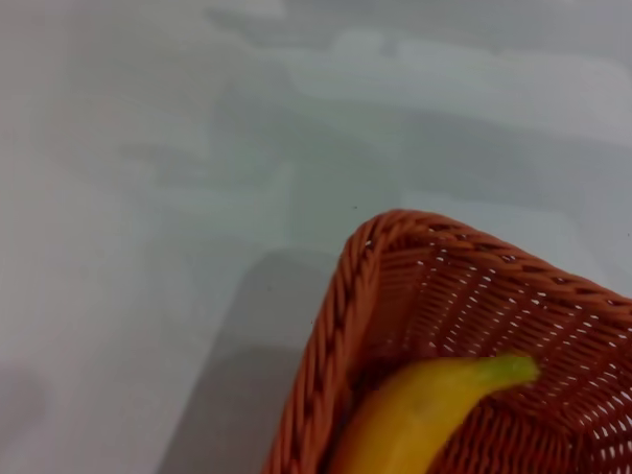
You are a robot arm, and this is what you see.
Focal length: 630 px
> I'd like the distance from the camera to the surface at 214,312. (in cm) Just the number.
30.6
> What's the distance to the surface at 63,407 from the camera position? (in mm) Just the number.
269
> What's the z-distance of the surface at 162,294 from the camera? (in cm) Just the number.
30.3
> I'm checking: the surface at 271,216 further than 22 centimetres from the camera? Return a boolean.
true
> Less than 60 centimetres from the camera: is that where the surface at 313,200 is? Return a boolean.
true
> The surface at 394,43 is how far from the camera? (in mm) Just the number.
418
